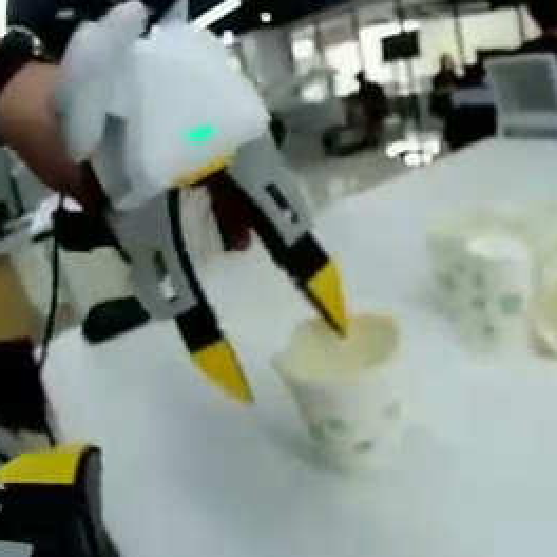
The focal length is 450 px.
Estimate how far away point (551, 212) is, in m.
0.388
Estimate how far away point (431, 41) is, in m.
5.260
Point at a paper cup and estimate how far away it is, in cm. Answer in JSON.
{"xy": [340, 382], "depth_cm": 22.0}
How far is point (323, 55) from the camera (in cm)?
562.7
